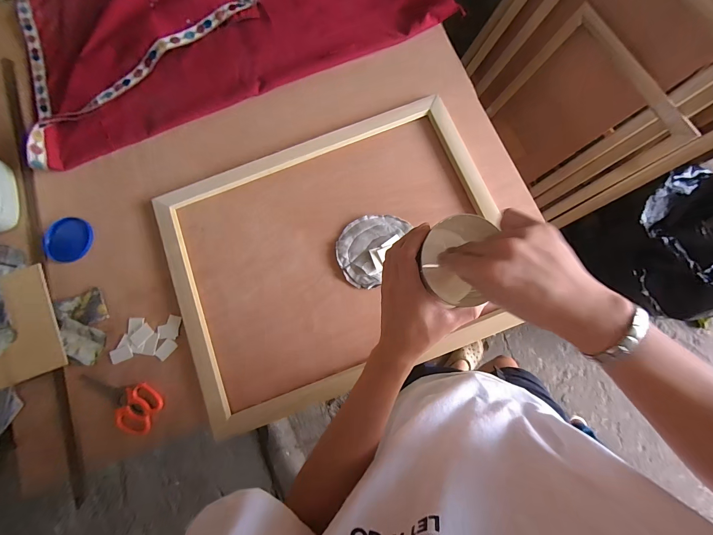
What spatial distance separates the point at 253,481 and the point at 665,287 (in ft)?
6.041

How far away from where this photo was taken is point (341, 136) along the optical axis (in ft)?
2.253

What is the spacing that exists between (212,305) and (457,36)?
1.479 metres

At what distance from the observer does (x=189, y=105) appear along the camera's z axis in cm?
70.3

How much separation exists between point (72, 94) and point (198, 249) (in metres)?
0.540

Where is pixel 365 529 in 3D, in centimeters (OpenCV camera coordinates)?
(0.8, 22.0, 25.3)

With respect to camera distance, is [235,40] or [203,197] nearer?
[203,197]

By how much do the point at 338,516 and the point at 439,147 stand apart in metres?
0.654

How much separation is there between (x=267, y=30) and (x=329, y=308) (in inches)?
27.92

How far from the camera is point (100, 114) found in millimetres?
714

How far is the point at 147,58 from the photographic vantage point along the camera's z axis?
735mm

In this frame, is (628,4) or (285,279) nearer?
(285,279)

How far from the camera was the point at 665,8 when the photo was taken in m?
0.842

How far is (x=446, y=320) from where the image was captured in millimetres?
339

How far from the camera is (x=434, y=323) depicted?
33.5 cm

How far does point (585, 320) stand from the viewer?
24.3cm

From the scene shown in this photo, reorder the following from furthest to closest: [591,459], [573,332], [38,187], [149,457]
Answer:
[149,457]
[38,187]
[591,459]
[573,332]

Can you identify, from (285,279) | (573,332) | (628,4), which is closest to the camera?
(573,332)

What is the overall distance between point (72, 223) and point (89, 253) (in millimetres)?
85

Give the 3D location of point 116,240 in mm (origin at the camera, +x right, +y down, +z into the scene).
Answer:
(-515, -58, 649)

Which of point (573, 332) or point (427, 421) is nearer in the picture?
point (573, 332)

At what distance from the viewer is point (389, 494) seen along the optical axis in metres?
0.282

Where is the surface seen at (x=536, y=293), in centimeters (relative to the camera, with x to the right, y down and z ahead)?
(14.7, 2.2, 24.6)
